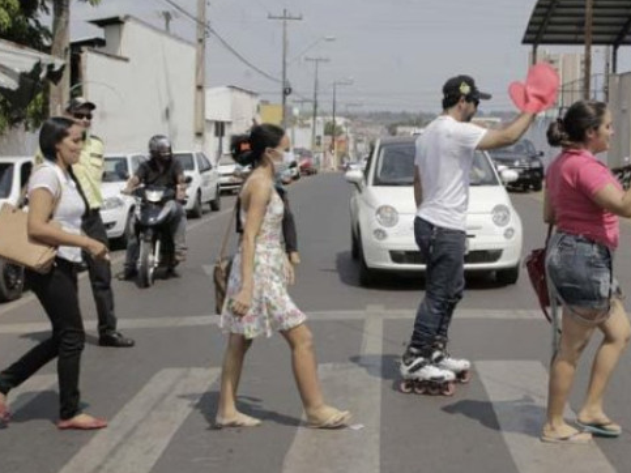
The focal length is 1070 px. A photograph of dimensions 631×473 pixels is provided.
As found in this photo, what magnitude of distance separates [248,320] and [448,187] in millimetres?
1610

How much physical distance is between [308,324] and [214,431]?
3401 mm

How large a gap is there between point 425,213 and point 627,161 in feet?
91.8

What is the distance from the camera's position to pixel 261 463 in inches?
208

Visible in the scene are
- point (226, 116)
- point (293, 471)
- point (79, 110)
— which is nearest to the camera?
point (293, 471)

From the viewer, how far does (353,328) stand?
898 centimetres

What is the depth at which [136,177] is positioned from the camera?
1239cm

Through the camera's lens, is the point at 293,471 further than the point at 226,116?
No

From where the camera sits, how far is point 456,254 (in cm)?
653

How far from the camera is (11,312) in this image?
34.7ft

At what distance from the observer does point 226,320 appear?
573cm

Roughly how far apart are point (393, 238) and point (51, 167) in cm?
544

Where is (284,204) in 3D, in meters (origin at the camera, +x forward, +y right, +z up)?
(5.82, -0.17, 0.17)

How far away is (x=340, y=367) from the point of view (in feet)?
24.4

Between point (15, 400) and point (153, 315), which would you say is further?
point (153, 315)

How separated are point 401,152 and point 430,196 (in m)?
5.74

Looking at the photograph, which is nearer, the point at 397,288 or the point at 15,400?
the point at 15,400

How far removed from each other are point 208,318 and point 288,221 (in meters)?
4.12

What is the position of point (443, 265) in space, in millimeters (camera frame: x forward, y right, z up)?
(6547, 788, -181)

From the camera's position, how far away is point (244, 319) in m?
5.66

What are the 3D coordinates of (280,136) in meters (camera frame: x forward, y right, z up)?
(5.72, -0.18, 0.53)

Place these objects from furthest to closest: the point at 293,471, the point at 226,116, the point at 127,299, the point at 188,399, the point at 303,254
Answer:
the point at 226,116
the point at 303,254
the point at 127,299
the point at 188,399
the point at 293,471

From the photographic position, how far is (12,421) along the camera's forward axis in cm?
633
